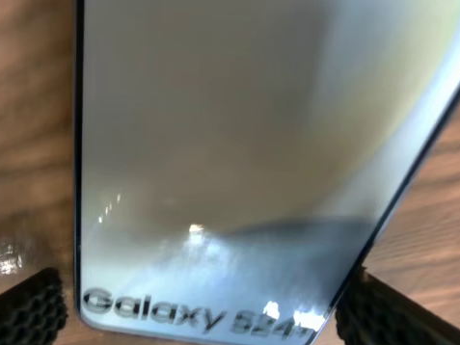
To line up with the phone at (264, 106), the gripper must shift right.
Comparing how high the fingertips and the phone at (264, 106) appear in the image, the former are lower.
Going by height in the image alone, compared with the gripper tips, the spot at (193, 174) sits higher.
